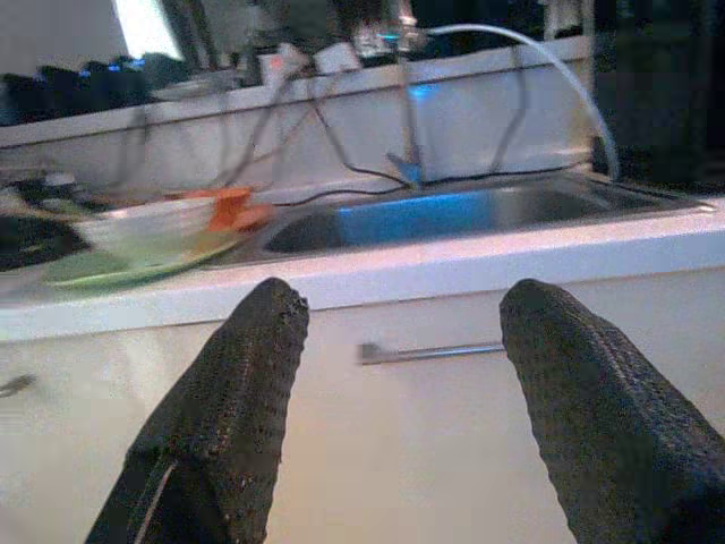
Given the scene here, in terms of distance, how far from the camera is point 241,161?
0.902m

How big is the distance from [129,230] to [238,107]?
457mm

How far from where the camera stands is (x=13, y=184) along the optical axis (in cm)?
84.7

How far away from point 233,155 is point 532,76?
578mm

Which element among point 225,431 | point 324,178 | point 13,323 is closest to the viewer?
point 225,431

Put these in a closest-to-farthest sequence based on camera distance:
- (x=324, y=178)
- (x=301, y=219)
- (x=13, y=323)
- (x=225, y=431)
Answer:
(x=225, y=431) < (x=13, y=323) < (x=301, y=219) < (x=324, y=178)

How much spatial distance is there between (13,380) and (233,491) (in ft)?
1.904

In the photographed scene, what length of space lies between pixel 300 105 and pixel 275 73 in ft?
0.281

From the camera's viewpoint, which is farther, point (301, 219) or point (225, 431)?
point (301, 219)

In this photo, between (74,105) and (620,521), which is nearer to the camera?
(620,521)

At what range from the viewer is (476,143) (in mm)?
877

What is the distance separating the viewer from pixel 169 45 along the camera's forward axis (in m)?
1.001

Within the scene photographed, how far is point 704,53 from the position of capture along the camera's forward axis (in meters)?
0.488

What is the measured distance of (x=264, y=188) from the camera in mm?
923

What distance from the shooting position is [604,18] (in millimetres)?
673

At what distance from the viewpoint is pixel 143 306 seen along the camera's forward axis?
0.459 metres

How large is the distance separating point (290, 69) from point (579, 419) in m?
0.901

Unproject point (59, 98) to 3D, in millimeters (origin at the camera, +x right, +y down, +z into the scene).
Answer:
(-634, -355, 946)

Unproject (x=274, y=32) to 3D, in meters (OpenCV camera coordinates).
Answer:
(-0.181, -0.465, 0.899)

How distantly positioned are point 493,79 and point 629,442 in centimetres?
87.9

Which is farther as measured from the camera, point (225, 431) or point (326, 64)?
point (326, 64)

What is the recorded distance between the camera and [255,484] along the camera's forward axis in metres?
0.070

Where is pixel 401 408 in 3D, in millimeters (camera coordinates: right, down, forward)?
(36, 144, 482)
